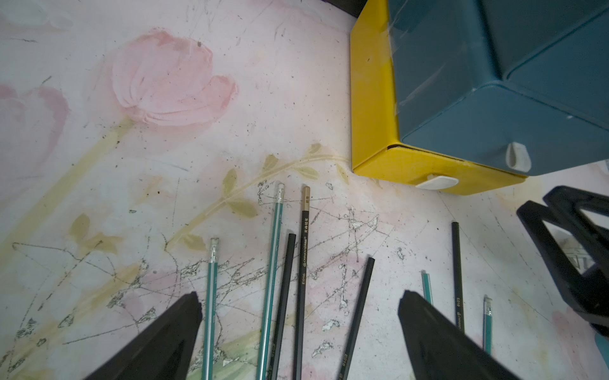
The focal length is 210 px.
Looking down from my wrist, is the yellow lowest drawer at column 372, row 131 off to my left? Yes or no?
No.
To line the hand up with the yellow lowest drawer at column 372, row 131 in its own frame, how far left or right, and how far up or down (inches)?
right by 2.9; up by 1.4
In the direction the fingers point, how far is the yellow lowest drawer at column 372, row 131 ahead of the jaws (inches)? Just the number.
6.2
